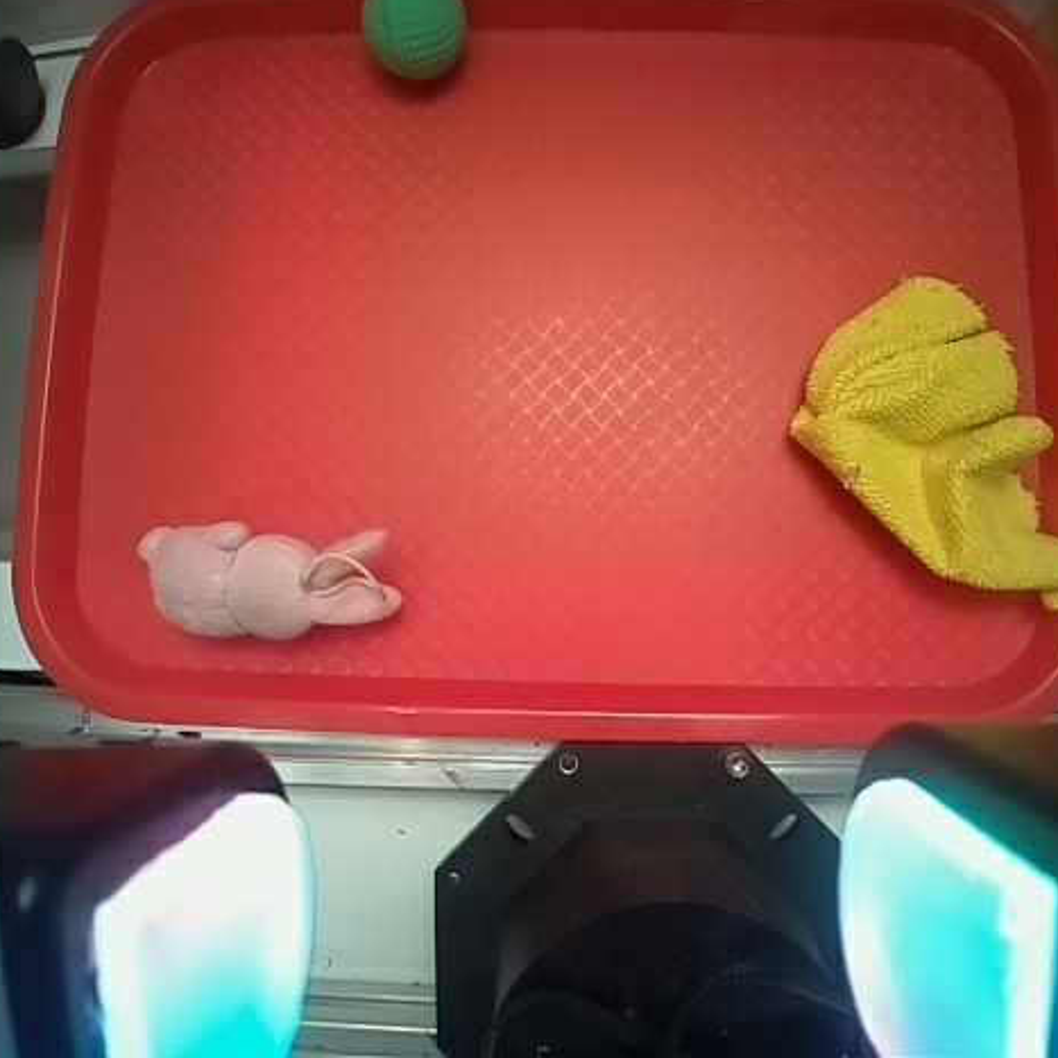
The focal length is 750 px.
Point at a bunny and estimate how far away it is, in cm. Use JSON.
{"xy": [227, 583], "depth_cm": 27.9}
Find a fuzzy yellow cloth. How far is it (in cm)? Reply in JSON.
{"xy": [911, 390], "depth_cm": 27.4}
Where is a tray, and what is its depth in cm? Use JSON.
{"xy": [504, 311], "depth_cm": 30.7}
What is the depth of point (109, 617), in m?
0.299
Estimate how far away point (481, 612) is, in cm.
29.7
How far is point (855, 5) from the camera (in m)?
0.303
